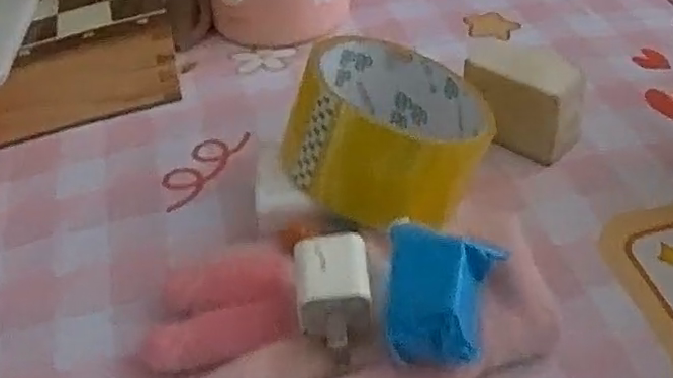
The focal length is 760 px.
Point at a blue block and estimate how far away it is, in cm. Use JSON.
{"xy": [431, 301], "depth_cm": 24.6}
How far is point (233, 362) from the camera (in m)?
0.263
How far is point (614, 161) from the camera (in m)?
0.356
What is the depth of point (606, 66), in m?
0.419
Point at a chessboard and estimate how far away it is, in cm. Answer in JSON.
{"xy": [57, 7], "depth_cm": 39.3}
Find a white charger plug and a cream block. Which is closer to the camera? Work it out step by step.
White charger plug: at (331, 285), depth ≈ 25.8 cm
Cream block: at (522, 104), depth ≈ 34.1 cm
Comparison: 25.8 < 34.1
Closer to the camera: white charger plug
